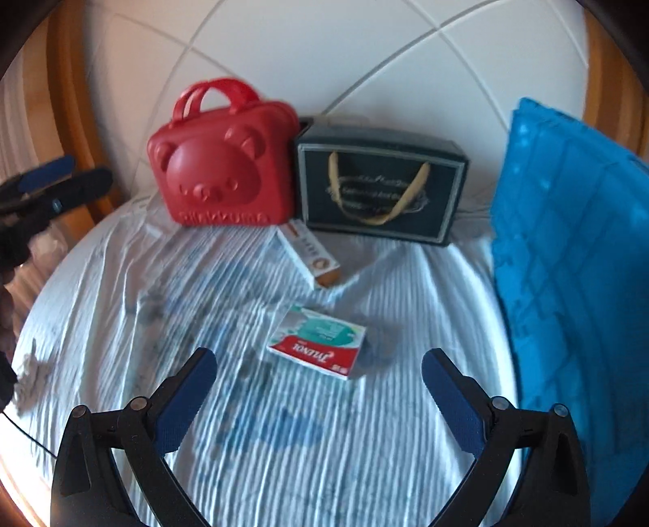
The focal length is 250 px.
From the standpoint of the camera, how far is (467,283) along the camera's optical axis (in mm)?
355

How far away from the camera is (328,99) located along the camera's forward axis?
47.4cm

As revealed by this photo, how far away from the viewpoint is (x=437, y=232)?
0.400m

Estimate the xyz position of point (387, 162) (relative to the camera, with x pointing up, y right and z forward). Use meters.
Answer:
(0.168, 0.101, 0.335)

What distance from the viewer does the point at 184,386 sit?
7.8 centimetres

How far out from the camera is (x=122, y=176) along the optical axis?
0.666 metres

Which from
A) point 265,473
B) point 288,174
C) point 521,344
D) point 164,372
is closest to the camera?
point 265,473

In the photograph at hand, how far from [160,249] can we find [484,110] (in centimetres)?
80.6

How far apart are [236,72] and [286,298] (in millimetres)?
552

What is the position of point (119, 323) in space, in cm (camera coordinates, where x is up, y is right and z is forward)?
(-8.1, -34.0, 32.2)

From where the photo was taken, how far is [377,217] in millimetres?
393

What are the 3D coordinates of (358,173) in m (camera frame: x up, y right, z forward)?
(0.158, 0.060, 0.359)

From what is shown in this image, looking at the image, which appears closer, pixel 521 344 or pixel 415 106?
pixel 521 344

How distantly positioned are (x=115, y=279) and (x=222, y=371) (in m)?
0.339

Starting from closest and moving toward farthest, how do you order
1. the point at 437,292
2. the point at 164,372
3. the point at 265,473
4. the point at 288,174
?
the point at 265,473, the point at 164,372, the point at 437,292, the point at 288,174

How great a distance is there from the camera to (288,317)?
31.1 cm

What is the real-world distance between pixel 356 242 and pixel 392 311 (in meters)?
0.153

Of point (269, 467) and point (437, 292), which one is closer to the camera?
point (269, 467)

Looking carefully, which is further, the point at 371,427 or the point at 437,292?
the point at 437,292

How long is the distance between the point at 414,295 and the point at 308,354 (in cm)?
17.9

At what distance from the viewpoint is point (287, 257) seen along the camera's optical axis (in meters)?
0.415

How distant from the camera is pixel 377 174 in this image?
35.3 centimetres

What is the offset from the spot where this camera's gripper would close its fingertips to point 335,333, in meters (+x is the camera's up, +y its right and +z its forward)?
(-0.032, 0.018, 0.161)

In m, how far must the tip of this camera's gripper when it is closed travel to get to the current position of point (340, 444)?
0.164

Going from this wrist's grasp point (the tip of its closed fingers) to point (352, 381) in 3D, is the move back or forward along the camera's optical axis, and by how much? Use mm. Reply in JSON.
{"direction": "forward", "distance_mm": 137}

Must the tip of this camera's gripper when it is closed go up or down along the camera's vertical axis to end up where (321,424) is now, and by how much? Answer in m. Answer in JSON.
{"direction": "down", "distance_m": 0.121}

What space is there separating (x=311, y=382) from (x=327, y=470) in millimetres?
105
